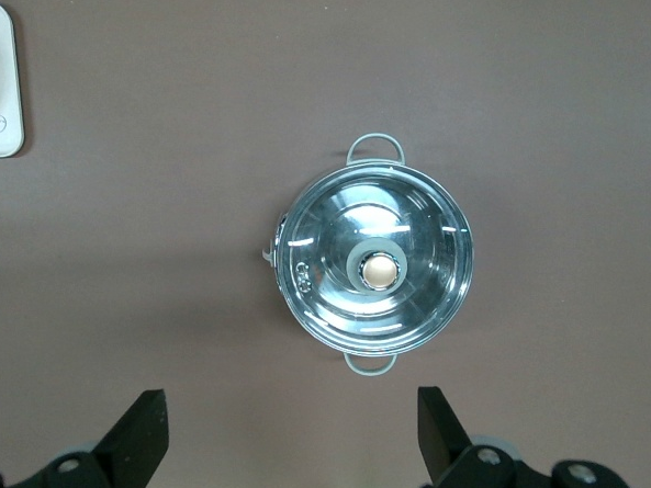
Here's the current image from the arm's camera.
**Question:** Q: distance between pixel (618,190) and pixel (449,276)?
Options: 160 mm | 324 mm | 657 mm
**Answer:** 324 mm

**Question:** Q: distance between pixel (336,228) and pixel (7,435)?
Options: 2415 mm | 333 mm | 644 mm | 1247 mm
**Answer:** 644 mm

**Question:** Q: distance between pixel (298,365) and pixel (234,354)?
Options: 61 mm | 102 mm | 36 mm | 22 mm
**Answer:** 102 mm

